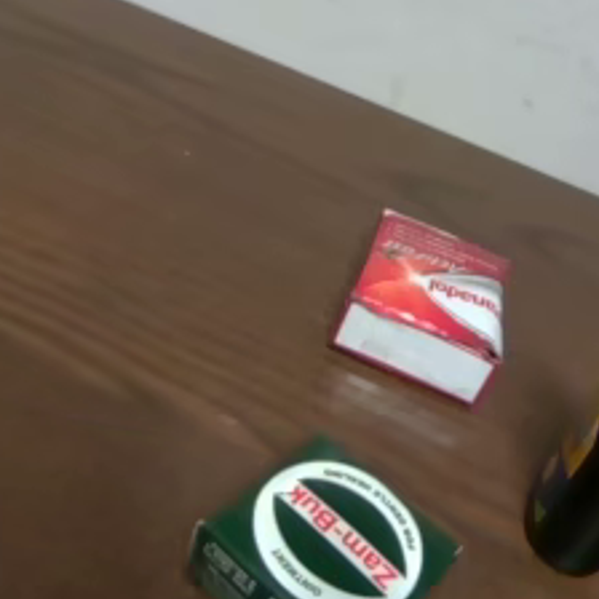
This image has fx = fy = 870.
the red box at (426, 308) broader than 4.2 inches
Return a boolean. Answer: false
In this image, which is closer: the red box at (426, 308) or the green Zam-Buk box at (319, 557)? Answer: The green Zam-Buk box is in front.
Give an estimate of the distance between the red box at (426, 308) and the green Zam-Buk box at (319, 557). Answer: 14 centimetres
